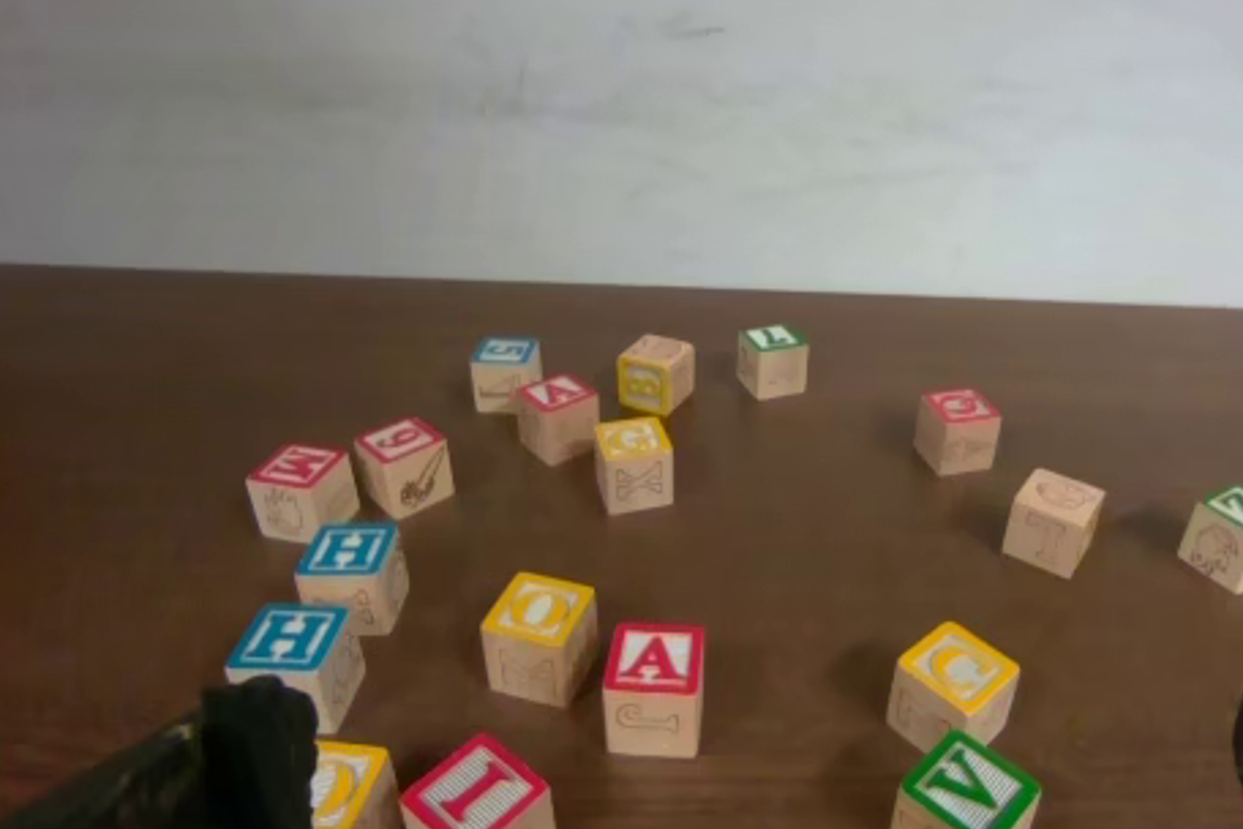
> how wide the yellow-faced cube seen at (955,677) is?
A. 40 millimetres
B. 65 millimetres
A
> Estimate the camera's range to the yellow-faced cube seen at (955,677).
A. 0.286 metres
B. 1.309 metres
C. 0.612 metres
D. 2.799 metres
A
